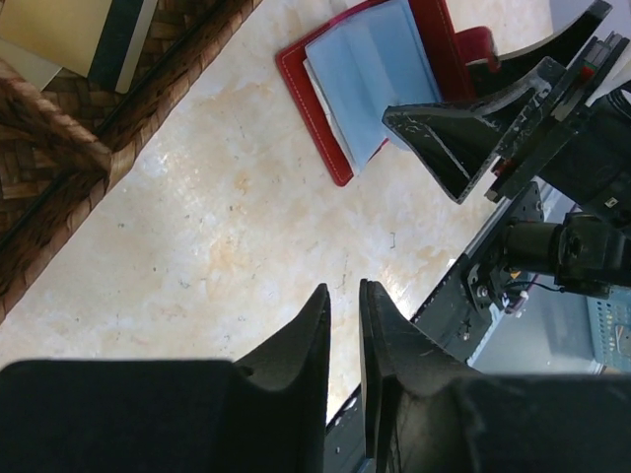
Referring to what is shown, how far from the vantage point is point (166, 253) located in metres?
0.250

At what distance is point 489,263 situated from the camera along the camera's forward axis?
1.581 feet

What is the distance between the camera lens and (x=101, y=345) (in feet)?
0.765

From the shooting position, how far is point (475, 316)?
0.481m

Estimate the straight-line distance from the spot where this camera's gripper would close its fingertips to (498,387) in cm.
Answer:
11.6

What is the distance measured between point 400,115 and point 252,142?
97 millimetres

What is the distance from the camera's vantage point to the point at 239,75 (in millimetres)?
266

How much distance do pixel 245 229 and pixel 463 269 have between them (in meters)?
0.277

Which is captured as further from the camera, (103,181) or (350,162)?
(350,162)

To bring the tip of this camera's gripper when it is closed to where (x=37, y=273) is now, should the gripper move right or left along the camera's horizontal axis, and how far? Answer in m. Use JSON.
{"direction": "left", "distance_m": 0.101}

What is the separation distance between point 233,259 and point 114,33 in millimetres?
138

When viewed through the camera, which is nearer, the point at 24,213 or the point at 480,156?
the point at 24,213

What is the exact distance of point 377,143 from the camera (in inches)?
13.09

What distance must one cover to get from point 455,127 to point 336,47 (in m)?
0.103

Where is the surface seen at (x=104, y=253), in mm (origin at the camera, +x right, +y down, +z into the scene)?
(-109, 9, 229)

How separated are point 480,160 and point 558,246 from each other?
257 mm

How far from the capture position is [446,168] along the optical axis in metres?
0.273

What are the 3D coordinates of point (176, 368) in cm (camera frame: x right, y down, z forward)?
(-1.1, 1.1, 3.6)

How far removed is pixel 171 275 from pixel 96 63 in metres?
0.116

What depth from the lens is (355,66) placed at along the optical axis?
30.1 cm

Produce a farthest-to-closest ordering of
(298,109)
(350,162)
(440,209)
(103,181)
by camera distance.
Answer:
(440,209)
(350,162)
(298,109)
(103,181)

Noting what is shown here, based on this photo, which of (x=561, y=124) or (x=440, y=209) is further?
(x=440, y=209)

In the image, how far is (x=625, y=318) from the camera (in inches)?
28.00

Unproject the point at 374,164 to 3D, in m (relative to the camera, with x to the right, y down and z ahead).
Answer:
(0.049, -0.060, 0.352)

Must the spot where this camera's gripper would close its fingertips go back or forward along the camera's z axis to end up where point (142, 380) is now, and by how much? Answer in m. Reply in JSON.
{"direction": "back", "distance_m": 0.114}

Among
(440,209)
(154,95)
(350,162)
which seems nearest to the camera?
(154,95)

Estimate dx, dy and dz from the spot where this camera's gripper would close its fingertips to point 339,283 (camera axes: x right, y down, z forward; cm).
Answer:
(0.7, 1.8, 19.3)
